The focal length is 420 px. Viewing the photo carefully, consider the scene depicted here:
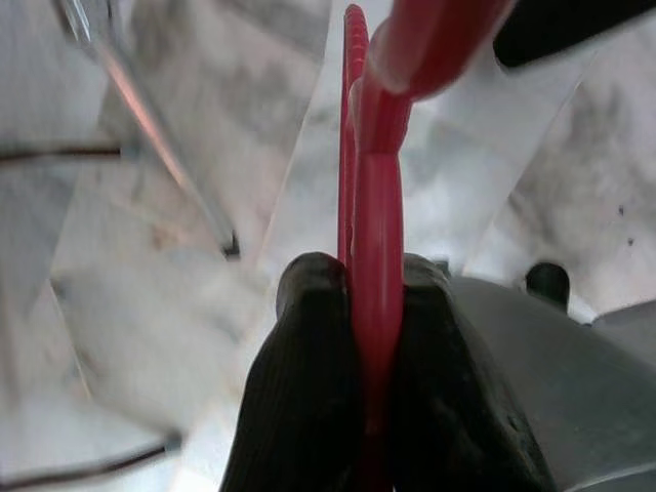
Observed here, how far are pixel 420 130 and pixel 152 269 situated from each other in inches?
18.20

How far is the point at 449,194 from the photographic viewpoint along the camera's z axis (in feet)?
2.071

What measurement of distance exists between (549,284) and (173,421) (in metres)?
0.619

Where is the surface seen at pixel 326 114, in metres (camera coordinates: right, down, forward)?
(-0.009, -0.199, 0.627)

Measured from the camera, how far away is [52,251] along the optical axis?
649 millimetres

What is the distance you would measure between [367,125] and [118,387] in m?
0.727

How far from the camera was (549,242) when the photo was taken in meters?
0.635

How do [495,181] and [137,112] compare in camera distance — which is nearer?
[137,112]

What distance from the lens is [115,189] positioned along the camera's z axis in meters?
0.640

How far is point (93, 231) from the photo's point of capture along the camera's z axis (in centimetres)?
64.5

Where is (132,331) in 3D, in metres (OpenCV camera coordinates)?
(-0.313, 0.134, 0.653)

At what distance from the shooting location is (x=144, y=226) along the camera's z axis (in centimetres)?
64.2

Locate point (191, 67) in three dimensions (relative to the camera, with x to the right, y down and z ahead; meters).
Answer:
(-0.213, -0.270, 0.626)

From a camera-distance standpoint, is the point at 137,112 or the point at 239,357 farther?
the point at 239,357

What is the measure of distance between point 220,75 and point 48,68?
0.265m

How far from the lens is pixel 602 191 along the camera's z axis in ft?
2.077

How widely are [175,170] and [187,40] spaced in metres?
0.296

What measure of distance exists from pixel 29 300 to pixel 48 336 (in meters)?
0.064

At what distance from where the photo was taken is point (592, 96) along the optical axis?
0.627 m

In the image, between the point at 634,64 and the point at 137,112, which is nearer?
the point at 137,112

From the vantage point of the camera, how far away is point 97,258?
2.125 ft
